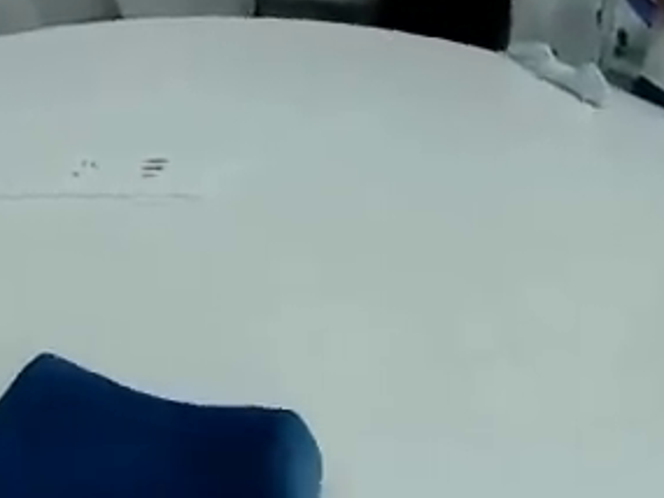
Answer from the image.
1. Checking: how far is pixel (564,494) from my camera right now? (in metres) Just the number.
0.148
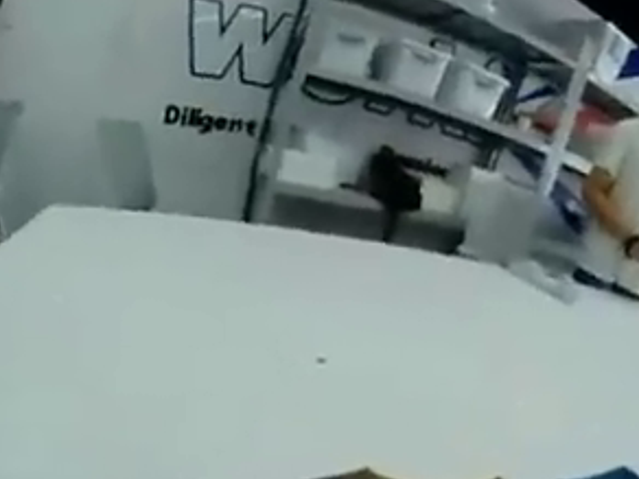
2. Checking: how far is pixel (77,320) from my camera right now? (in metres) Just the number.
0.470
